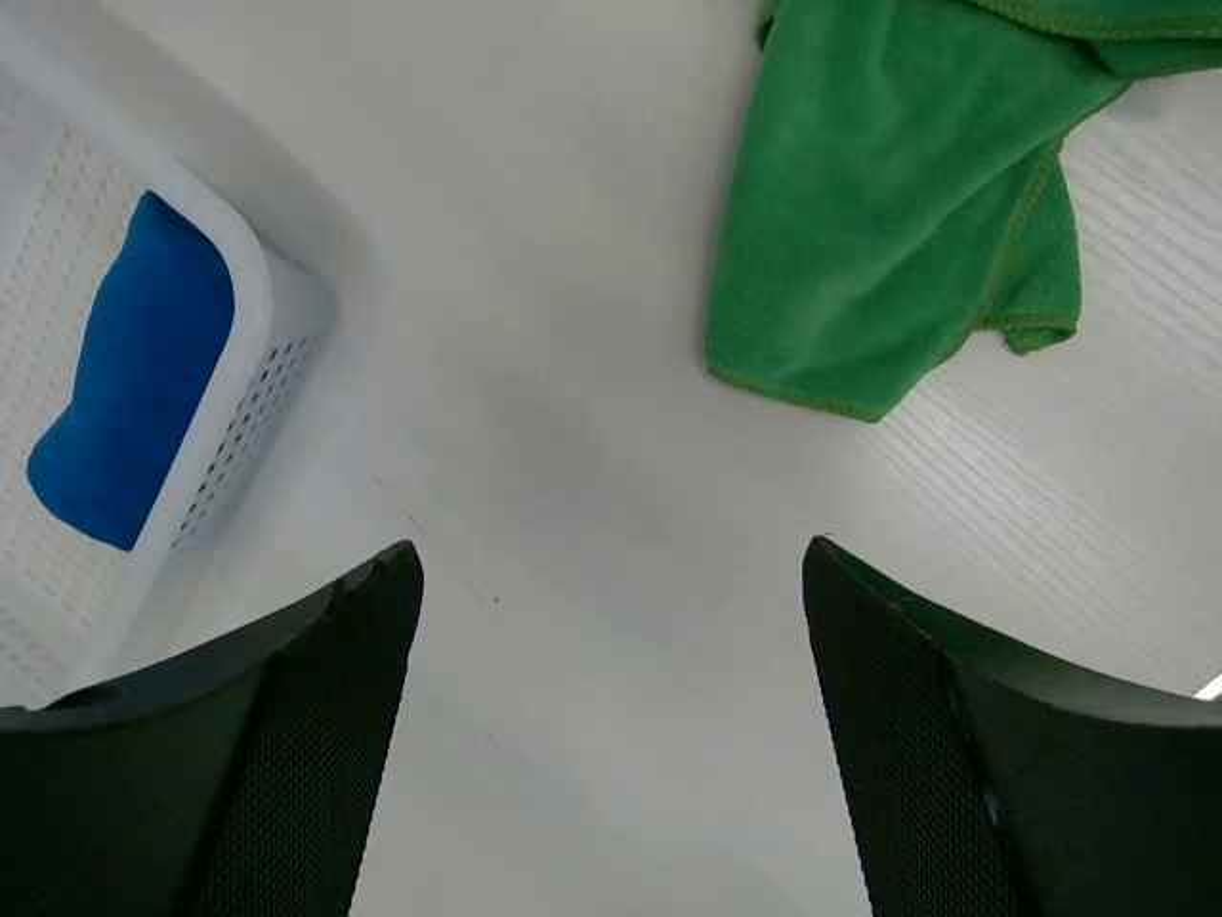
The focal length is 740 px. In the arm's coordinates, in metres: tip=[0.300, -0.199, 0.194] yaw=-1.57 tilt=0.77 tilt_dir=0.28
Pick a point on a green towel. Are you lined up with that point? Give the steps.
Green towel: at (888, 230)
Where the gripper would land if it went straight down: (725, 433)
Offset right in the picture ≈ 0.063 m
Offset up in the picture ≈ 0.080 m
Picture right, in the arm's axes = (cos(yaw), sin(yaw)) = (cos(-1.57), sin(-1.57)) = (0.001, -1.000)
Picture up, in the arm's axes = (-sin(yaw), cos(yaw)) = (1.000, 0.001)
Move = offset right * picture right + offset up * picture up = 0.063 * (0.001, -1.000) + 0.080 * (1.000, 0.001) = (0.080, -0.063) m
Target = tip + move = (0.300, -0.199) + (0.080, -0.063) = (0.380, -0.262) m
Length of the move = sqrt(0.080^2 + (-0.063)^2) = 0.102 m
Lined up (within 0.02 m)? 0.102 >= 0.02, so no
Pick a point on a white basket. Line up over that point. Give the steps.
White basket: at (270, 287)
Where the gripper would land if it went straight down: (725, 433)
Offset right in the picture ≈ -0.146 m
Offset up in the picture ≈ 0.060 m
Picture right, in the arm's axes = (cos(yaw), sin(yaw)) = (cos(-1.57), sin(-1.57)) = (0.001, -1.000)
Picture up, in the arm's axes = (-sin(yaw), cos(yaw)) = (1.000, 0.001)
Move = offset right * picture right + offset up * picture up = -0.146 * (0.001, -1.000) + 0.060 * (1.000, 0.001) = (0.060, 0.146) m
Target = tip + move = (0.300, -0.199) + (0.060, 0.146) = (0.360, -0.053) m
Length of the move = sqrt(0.060^2 + 0.146^2) = 0.158 m
Lined up to begin with (within 0.02 m)? 0.158 >= 0.02, so no
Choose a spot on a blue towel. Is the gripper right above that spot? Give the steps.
Blue towel: at (134, 373)
Where the gripper would land if it went straight down: (725, 433)
Offset right in the picture ≈ -0.242 m
Offset up in the picture ≈ 0.029 m
Picture right, in the arm's axes = (cos(yaw), sin(yaw)) = (cos(-1.57), sin(-1.57)) = (0.001, -1.000)
Picture up, in the arm's axes = (-sin(yaw), cos(yaw)) = (1.000, 0.001)
Move = offset right * picture right + offset up * picture up = -0.242 * (0.001, -1.000) + 0.029 * (1.000, 0.001) = (0.029, 0.242) m
Target = tip + move = (0.300, -0.199) + (0.029, 0.242) = (0.329, 0.043) m
Length of the move = sqrt(0.029^2 + 0.242^2) = 0.244 m
Lined up (within 0.02 m)? 0.244 >= 0.02, so no
